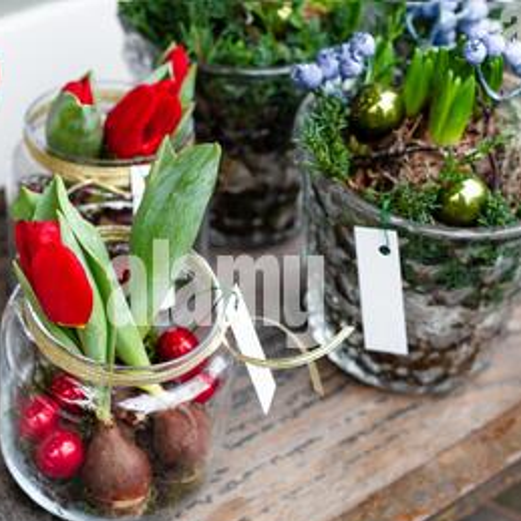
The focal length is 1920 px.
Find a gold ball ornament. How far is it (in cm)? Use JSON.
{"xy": [463, 202], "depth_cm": 85.4}
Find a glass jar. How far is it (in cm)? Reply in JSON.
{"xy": [115, 413], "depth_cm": 82.6}
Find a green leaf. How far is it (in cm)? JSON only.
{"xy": [169, 222], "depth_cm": 81.0}
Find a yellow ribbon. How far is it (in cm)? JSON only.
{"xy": [184, 365], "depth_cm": 81.9}
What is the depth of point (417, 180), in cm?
87.4
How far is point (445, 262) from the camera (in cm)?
87.4
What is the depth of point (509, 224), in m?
0.863
